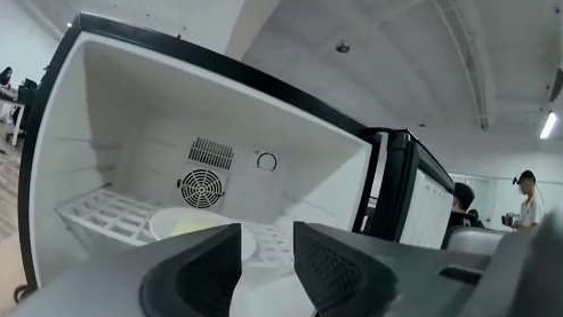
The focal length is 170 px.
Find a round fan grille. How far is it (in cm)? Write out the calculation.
Pixel: (201, 190)
Edges: (187, 174), (215, 203)
Size in the image = √((215 - 187)² + (203 - 174)²) = 40 px
True size ≈ 8.1 cm
Depth = focal length × true size / size in the image = 170 × 8.1 / 40 = 34.4 cm
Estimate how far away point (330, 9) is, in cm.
213.8
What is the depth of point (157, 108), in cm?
30.1
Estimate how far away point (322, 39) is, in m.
2.778
